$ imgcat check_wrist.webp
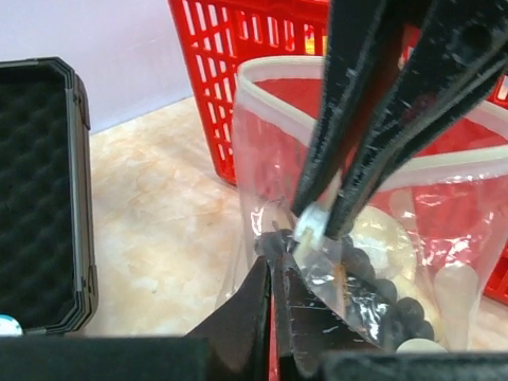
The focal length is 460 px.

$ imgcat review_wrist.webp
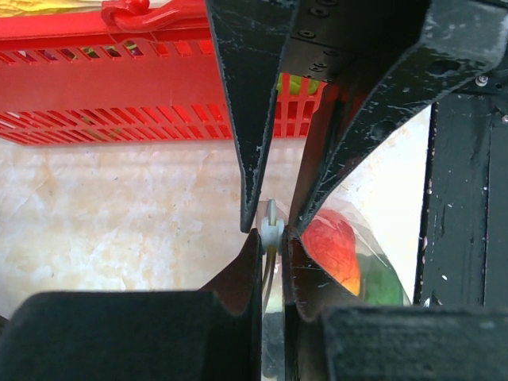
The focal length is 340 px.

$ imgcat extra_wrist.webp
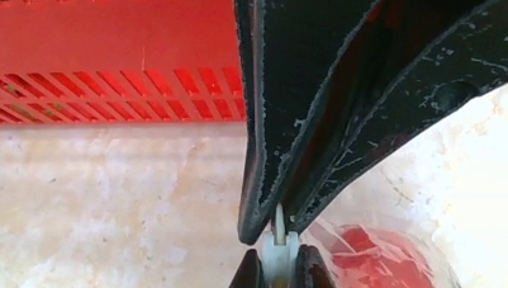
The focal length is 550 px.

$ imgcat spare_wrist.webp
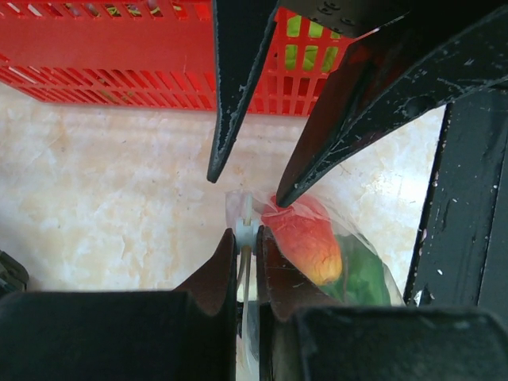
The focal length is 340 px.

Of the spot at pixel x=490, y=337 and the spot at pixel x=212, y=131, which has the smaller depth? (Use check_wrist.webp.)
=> the spot at pixel x=490, y=337
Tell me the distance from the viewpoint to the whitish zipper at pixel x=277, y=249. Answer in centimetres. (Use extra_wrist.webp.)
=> 13.4cm
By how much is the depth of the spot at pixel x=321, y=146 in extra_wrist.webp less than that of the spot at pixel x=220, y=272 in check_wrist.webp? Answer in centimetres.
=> 30.6cm
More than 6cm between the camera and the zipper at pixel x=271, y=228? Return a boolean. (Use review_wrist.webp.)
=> true
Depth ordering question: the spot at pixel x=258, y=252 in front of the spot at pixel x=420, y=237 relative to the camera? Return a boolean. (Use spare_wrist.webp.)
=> true
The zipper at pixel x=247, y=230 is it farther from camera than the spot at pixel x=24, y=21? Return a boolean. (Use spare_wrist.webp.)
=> false
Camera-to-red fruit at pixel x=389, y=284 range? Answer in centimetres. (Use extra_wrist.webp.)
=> 25.0cm
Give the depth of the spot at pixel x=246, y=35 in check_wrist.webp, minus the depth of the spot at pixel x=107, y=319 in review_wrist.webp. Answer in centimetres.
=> 35.5cm
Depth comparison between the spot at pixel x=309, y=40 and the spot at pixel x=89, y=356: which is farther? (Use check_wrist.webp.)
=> the spot at pixel x=309, y=40
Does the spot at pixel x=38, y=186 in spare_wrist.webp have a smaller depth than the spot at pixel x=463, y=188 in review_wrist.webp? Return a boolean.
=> false
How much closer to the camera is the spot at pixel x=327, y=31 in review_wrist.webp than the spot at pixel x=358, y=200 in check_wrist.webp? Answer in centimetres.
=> 3.2cm
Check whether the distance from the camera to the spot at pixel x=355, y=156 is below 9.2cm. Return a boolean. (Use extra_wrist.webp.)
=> false
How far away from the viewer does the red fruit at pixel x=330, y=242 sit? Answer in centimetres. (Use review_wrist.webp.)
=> 25.2cm
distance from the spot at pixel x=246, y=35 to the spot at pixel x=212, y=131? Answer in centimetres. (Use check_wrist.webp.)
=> 13.1cm
